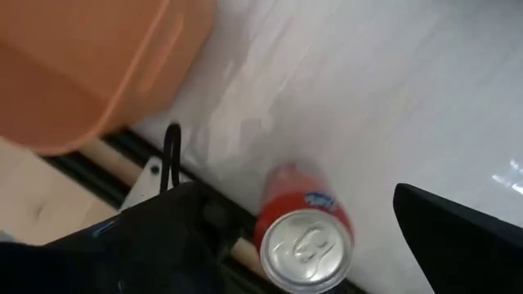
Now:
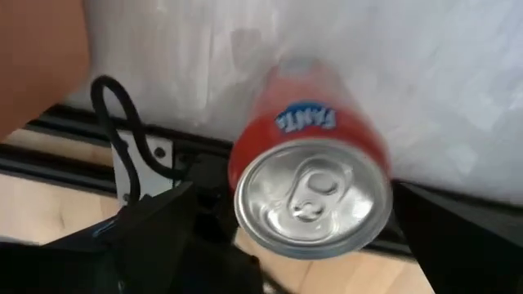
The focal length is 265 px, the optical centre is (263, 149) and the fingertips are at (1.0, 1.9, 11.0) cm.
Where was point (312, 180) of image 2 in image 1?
[313, 236]
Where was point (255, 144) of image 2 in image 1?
[289, 205]
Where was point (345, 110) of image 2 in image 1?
[339, 204]
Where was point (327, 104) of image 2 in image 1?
[331, 198]
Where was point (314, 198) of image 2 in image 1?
[311, 247]
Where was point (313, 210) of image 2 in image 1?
[308, 255]
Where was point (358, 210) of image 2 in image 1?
[330, 265]
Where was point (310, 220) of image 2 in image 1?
[303, 261]
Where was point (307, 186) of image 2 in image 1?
[310, 239]
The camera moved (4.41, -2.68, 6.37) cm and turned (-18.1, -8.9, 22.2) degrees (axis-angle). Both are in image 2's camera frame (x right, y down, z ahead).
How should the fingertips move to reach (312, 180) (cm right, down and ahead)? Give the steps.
In image 1: (313, 236)
Lens distortion: small
With the camera's turn undone = (313, 236) rotated by (18.1, 8.9, -22.2) degrees = (368, 120)
Parallax in y = 120 - 180 = -60 px
Pixels from centre = 120 - 149 = -29 px
Depth = (focal length * move down - pixels from centre * move ahead) / parallax = (265 * (-2.68) - (-29) * 6.37) / (-60) = (-710.2 - (-184.73)) / (-60) = -525.47 / (-60) = 8.8 cm
Right of the camera = (x - centre x) * depth / focal length = (312 - 263) * 8.8 / 265 = 1.6 cm
Down from the camera = (y - centre y) * depth / focal length = (180 - 149) * 8.8 / 265 = 1.0 cm
From the fingertips = (right, down, depth) - fingertips = (1.6, 1.0, 8.8) - (1.0, 1.9, 11.0) = (0.6, -0.9, -2.2) cm
Between the fingers? maybe
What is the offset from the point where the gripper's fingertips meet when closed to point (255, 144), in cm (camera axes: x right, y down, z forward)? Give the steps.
In image 1: (289, 205)
Lens distortion: small
With the camera's turn undone = (289, 205) rotated by (18.1, 8.9, -22.2) degrees = (334, 100)
Parallax in x = 334 - 255 = 79 px
Pixels from centre = 334 - 263 = 71 px
Depth = (focal length * move right - pixels from centre * move ahead) / parallax = (265 * 4.41 - 71 * 6.37) / 79 = (1168.65 - 452.27) / 79 = 716.38 / 79 = 9.1 cm
Right of the camera = (x - centre x) * depth / focal length = (255 - 263) * 9.1 / 265 = -0.3 cm
Down from the camera = (y - centre y) * depth / focal length = (144 - 149) * 9.1 / 265 = -0.2 cm
From the fingertips = (right, down, depth) - fingertips = (-0.3, -0.2, 9.1) - (1.0, 1.9, 11.0) = (-1.3, -2.1, -1.9) cm
Between the fingers? no
